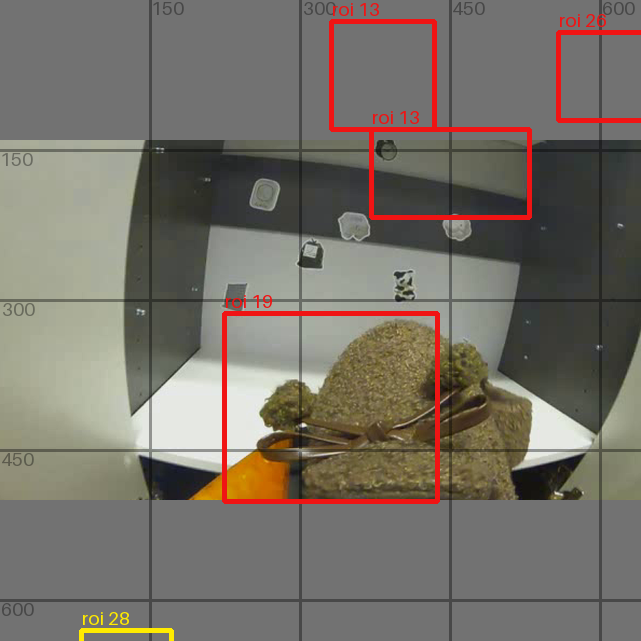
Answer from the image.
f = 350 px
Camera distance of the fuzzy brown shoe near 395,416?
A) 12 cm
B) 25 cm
A)
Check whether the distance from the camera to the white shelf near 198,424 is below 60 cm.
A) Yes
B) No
A)
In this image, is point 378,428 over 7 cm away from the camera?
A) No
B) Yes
B)
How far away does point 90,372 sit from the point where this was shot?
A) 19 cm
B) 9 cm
A)
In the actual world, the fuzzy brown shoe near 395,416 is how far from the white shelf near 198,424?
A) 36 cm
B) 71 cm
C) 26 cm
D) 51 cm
C)
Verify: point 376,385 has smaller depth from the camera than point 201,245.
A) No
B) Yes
B)
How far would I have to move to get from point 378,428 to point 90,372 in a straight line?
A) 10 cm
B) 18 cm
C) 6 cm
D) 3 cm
B)
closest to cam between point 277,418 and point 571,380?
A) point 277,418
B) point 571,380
A)
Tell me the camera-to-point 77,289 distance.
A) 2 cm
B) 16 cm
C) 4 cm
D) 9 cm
B)
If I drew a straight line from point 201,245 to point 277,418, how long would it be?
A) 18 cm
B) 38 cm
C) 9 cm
B)
